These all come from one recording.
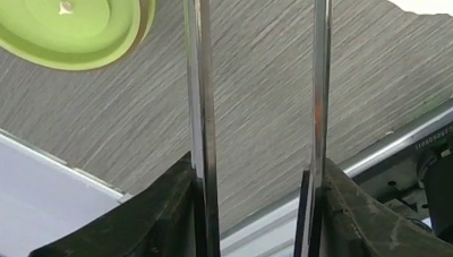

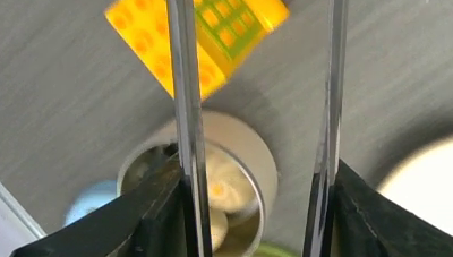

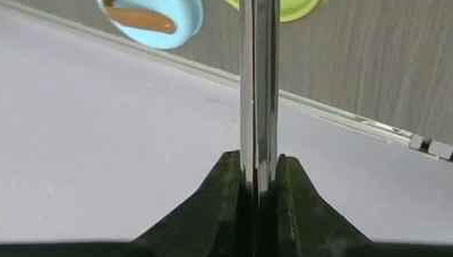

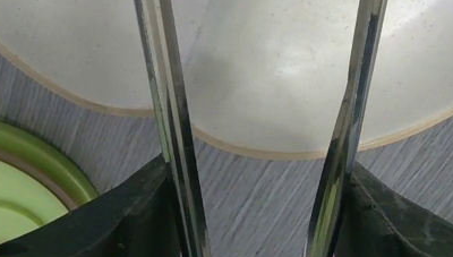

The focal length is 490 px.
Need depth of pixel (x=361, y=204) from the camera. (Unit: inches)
3.9 inches from the camera.

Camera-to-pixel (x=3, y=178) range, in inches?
I'd estimate 8.4 inches.

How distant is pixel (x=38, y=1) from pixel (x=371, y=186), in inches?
Just about 4.4 inches.

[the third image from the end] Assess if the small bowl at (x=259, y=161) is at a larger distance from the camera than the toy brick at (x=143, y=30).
Yep.

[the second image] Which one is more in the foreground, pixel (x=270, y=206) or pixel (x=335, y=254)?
Looks like pixel (x=335, y=254).

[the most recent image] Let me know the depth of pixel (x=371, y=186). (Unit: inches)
Close to 4.3 inches.

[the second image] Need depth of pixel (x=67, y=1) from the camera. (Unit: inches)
Depth: 16.1 inches.

